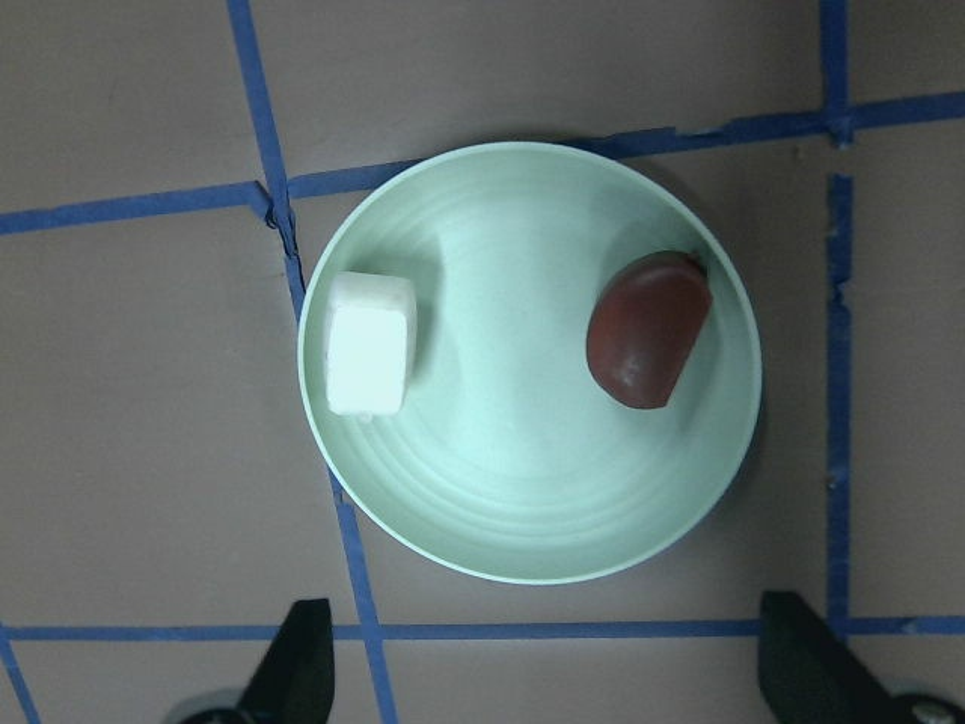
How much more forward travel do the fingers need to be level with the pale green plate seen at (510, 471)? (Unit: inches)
6.9 in

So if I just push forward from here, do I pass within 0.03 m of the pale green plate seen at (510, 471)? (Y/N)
Y

